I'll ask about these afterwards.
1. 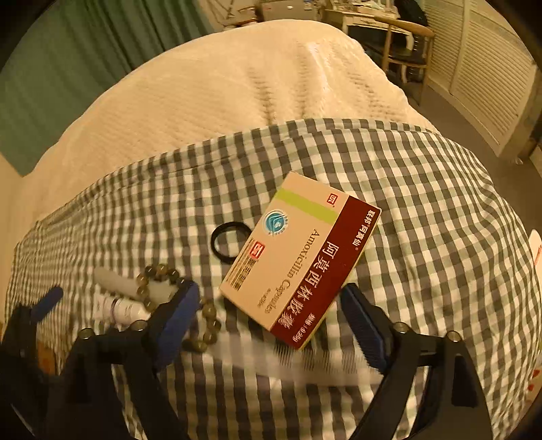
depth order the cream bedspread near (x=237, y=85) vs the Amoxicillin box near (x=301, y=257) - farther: the cream bedspread
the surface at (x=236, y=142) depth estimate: 19 cm
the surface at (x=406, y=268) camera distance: 13 cm
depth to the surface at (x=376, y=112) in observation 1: 20 cm
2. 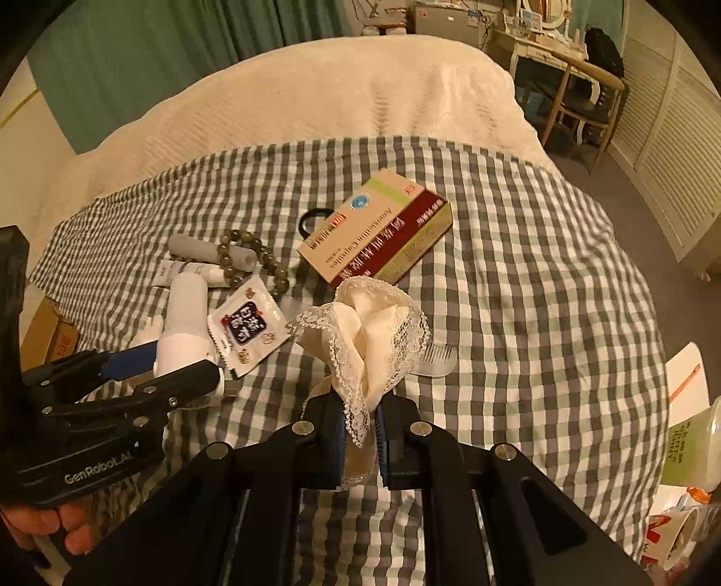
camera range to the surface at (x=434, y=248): 20 cm
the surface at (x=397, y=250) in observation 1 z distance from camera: 14 cm
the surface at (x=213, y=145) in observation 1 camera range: 20 cm
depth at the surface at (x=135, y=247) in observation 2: 27 cm
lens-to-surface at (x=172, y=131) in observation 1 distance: 22 cm
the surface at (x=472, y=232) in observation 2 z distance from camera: 21 cm
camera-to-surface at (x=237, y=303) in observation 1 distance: 13 cm
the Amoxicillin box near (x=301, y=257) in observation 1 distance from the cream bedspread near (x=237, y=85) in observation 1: 25 cm
